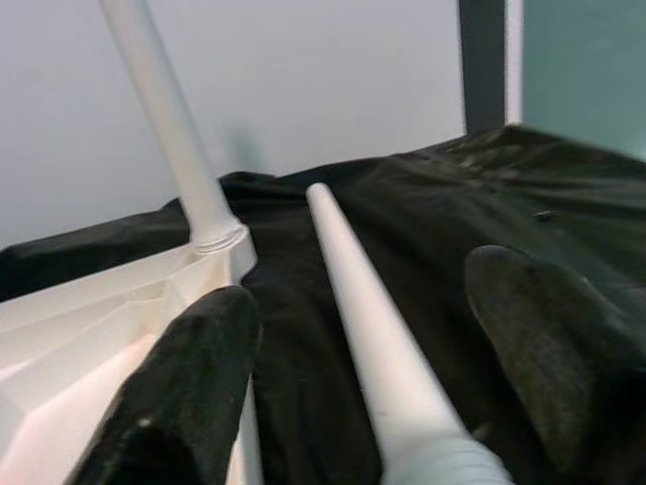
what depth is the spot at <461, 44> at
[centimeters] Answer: about 61.3 centimeters
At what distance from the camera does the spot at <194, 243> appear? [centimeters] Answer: about 31.5 centimeters
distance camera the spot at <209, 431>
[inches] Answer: about 2.6 inches
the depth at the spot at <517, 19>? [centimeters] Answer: about 60.4 centimeters
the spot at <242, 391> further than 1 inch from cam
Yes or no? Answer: yes
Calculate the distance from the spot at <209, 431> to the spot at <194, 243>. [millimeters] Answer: about 263 millimeters
